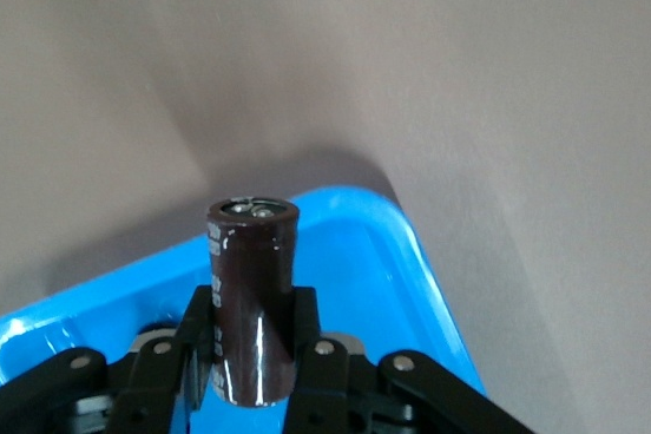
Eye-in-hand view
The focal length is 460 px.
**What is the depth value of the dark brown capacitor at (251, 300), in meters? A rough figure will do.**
0.14 meters

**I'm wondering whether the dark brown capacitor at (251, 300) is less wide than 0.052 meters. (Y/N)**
Y

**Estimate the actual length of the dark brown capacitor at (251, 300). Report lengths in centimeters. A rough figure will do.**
6 centimeters

